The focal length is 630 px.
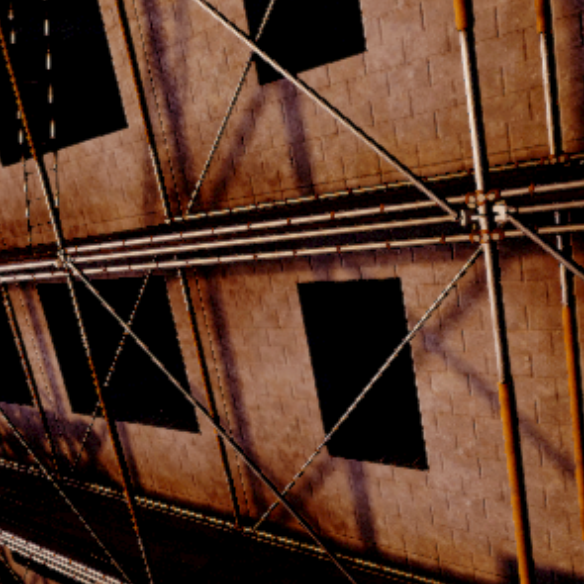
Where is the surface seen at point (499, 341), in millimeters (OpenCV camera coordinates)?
(1177, 300, 3834)

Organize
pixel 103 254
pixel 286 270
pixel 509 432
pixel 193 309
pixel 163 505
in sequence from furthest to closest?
1. pixel 163 505
2. pixel 193 309
3. pixel 286 270
4. pixel 103 254
5. pixel 509 432

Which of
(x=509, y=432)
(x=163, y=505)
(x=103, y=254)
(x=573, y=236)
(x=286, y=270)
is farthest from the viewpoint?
(x=163, y=505)

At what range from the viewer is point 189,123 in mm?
6909

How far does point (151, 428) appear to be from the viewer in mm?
8841

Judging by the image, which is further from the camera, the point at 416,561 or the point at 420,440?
the point at 420,440

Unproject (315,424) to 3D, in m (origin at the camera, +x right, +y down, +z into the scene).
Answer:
(0.24, 1.50, 7.11)

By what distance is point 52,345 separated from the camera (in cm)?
968

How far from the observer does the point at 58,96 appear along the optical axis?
14985 millimetres

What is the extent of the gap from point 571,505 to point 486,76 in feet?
12.1

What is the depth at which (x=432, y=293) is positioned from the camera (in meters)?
5.92

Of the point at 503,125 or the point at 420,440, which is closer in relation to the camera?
the point at 503,125

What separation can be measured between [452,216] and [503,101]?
1847mm

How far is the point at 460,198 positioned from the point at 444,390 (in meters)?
2.83

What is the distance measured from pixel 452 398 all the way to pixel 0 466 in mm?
8920

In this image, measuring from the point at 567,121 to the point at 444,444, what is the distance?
3.06 meters

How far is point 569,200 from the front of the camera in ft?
11.3

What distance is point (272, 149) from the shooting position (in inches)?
253

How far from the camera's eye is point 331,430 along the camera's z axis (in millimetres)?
6784

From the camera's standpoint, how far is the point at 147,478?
30.3 feet

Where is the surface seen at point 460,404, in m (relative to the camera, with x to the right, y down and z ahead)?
(1.53, 1.07, 6.08)

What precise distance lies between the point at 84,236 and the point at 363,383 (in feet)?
16.2

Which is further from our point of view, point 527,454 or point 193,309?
point 193,309
